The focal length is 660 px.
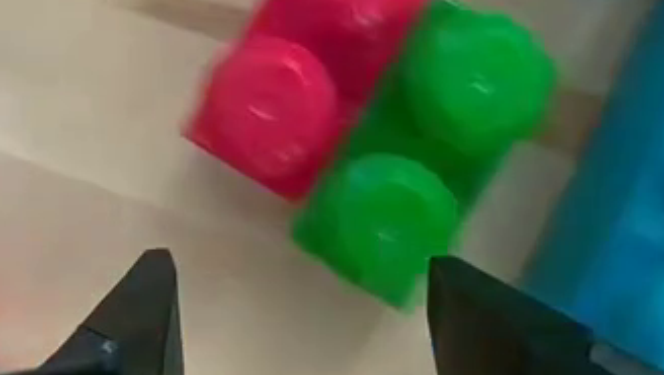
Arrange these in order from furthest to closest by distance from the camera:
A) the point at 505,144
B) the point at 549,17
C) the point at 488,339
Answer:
the point at 549,17 > the point at 505,144 > the point at 488,339

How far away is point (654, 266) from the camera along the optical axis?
0.406ft

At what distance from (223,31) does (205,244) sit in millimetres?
53

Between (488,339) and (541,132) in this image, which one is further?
(541,132)

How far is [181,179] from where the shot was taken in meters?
0.164

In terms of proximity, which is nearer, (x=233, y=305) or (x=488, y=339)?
(x=488, y=339)

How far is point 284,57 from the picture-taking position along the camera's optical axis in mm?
127

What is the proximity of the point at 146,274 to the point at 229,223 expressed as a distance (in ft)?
0.240

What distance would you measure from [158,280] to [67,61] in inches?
3.79

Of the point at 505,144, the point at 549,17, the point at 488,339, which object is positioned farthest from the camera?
the point at 549,17

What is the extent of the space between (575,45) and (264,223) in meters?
0.087

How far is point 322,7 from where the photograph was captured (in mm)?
126

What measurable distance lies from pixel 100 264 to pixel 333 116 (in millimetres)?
77

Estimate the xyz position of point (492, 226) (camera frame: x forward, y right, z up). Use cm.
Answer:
(16.3, 3.9, -0.9)

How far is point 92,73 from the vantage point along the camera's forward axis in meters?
0.162

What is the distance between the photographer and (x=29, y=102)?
0.535 feet

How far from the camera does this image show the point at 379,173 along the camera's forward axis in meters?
0.126

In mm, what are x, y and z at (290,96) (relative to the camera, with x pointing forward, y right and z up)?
(127, -8, 18)

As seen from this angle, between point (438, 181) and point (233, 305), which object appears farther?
point (233, 305)

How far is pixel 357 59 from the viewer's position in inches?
5.16

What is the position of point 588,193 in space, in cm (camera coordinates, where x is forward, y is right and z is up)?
(14.7, 5.6, -0.1)

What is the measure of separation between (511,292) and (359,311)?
7.8cm

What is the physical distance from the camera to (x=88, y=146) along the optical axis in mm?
164
